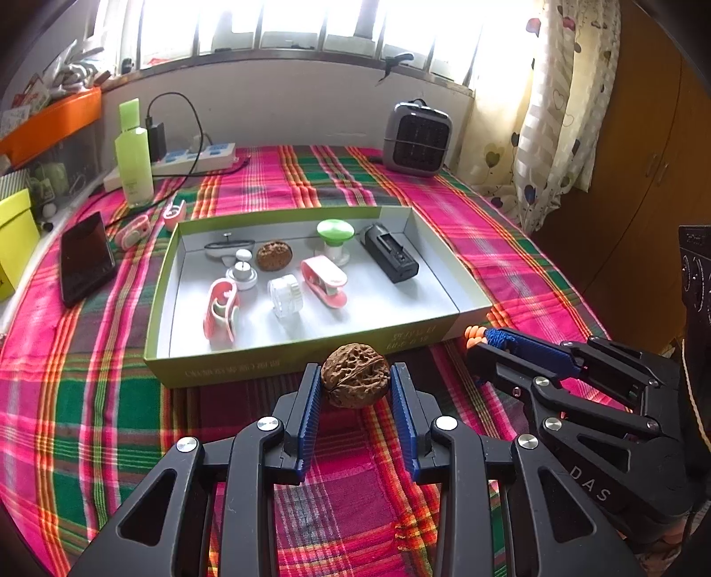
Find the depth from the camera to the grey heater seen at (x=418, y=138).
40.0 cm

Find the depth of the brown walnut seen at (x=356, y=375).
10.6 cm

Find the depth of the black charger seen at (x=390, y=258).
23.8 cm

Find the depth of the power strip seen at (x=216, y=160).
35.3 cm

